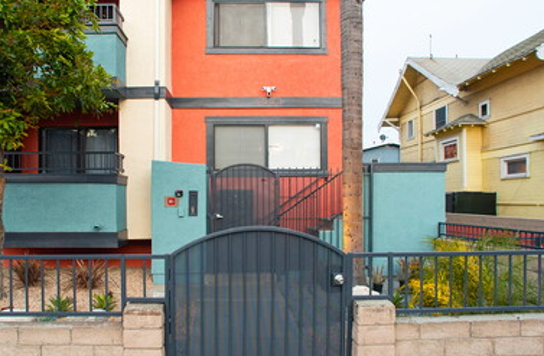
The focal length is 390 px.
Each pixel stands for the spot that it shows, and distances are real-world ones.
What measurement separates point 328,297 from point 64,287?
203 inches

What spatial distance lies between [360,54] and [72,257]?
14.3ft

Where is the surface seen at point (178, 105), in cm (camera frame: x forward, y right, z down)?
(933, -228, -172)

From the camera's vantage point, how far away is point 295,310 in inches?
148

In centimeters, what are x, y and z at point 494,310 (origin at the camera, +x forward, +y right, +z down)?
(393, 207, 126)

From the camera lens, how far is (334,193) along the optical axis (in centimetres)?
866

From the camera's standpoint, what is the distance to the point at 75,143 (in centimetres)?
874

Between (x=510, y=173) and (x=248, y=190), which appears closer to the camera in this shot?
(x=248, y=190)

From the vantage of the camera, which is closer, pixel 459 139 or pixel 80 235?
pixel 80 235

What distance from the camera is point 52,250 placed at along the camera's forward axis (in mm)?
8260

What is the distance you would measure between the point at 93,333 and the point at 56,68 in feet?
13.1

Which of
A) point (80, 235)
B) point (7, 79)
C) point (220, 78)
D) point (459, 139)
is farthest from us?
point (459, 139)

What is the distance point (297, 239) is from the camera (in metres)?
3.71

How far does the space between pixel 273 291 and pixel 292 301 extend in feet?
1.02

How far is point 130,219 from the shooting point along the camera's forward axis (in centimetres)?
809

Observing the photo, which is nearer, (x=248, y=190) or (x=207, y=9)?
(x=248, y=190)

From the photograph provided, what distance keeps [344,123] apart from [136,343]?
3.75 meters

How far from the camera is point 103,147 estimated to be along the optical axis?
349 inches

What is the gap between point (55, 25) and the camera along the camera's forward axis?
5.18 metres

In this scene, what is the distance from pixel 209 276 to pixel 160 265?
322cm

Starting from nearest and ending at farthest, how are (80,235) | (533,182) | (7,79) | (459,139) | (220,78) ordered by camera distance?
1. (7,79)
2. (80,235)
3. (220,78)
4. (533,182)
5. (459,139)

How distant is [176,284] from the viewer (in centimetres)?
349

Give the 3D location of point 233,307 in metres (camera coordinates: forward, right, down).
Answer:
(3.56, -0.37, 1.19)
